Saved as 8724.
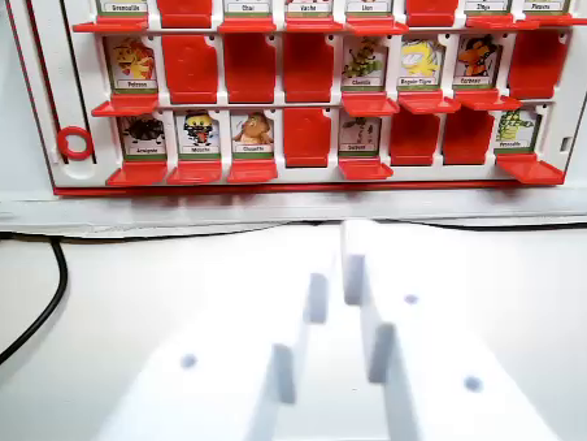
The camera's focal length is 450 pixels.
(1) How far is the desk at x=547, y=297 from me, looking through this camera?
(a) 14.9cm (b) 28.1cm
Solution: (b)
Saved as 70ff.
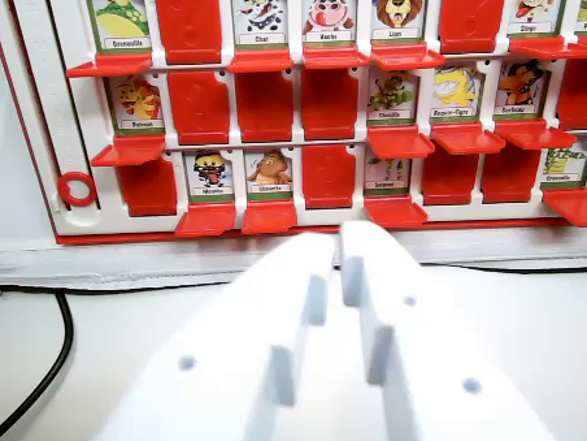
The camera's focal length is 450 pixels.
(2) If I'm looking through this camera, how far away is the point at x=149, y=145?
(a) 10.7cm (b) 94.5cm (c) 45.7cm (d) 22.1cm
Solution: (d)
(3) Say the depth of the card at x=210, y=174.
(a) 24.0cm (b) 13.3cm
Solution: (a)
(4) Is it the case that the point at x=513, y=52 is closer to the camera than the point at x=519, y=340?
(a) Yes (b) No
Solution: (a)
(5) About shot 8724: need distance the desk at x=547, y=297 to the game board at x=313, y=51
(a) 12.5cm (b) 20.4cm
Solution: (b)
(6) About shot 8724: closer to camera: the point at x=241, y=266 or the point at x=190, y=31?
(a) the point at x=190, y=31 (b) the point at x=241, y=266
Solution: (a)
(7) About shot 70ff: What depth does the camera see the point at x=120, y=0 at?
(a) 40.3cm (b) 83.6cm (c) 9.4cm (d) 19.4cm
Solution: (d)
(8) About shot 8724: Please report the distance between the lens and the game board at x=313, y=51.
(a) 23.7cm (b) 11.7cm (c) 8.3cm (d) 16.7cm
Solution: (a)
